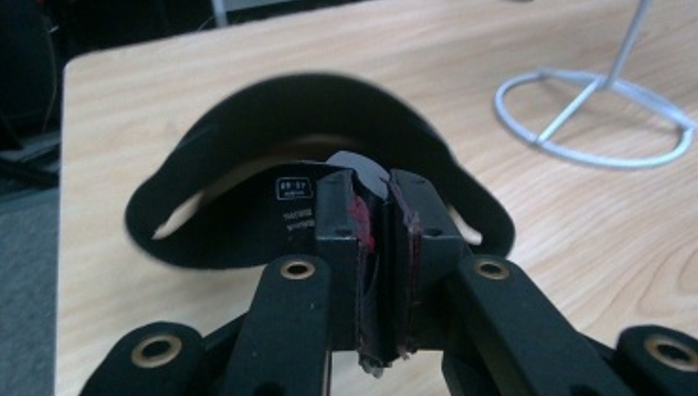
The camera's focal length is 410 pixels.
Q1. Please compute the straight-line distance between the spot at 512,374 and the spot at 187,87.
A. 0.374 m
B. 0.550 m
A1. A

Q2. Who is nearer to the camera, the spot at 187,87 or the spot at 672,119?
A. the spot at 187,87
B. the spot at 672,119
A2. B

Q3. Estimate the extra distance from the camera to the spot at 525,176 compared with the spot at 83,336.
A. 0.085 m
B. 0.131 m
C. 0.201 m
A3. A

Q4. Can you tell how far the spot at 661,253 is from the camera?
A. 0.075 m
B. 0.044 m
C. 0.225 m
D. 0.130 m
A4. C

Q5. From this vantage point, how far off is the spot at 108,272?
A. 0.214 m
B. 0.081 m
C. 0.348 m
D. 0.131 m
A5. A

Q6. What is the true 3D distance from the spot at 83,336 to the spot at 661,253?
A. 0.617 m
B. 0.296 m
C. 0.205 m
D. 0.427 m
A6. B

